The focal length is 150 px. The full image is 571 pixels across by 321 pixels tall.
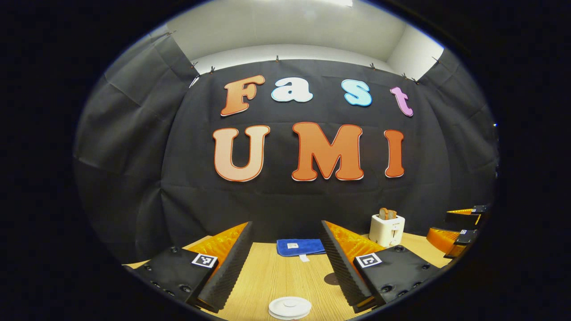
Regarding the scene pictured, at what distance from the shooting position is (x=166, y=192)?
1.803 ft

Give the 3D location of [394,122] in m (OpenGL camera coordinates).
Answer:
(0.608, 0.258, -0.596)

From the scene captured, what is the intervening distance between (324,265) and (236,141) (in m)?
0.71

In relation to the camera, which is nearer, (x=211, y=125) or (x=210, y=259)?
(x=210, y=259)

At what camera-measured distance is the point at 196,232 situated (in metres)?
0.58

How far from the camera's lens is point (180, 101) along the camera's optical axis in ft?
2.13

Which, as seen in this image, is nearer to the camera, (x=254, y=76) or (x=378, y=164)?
(x=378, y=164)

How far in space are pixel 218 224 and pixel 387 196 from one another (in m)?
0.86

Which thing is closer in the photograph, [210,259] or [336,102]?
[210,259]

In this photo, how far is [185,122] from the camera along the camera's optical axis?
2.110ft

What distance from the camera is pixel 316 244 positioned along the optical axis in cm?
53.7

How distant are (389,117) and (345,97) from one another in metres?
0.28

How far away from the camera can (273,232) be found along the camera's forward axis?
60.3cm

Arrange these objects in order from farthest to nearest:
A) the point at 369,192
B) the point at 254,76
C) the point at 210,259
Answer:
the point at 254,76 → the point at 369,192 → the point at 210,259

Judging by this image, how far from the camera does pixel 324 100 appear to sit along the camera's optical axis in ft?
2.12

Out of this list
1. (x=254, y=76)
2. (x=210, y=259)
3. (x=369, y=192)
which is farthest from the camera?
(x=254, y=76)

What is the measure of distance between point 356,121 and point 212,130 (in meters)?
0.73

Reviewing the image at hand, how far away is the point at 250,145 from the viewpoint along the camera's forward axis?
629mm

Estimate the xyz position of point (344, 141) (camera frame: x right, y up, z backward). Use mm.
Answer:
(273, 118, -616)

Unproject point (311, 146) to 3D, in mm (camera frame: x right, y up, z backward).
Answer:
(114, 85, -617)

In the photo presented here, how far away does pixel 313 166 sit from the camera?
614 millimetres

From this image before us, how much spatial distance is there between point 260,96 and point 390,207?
0.94m

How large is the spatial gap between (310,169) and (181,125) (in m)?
0.76
